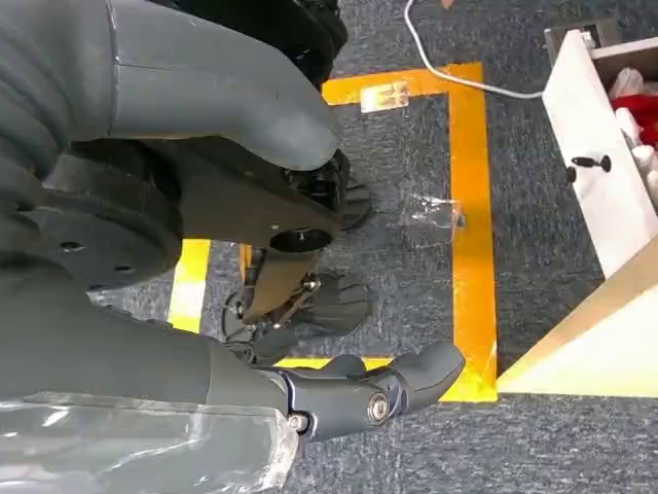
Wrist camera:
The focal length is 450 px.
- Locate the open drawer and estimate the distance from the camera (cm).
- <618, 143>, 56 cm
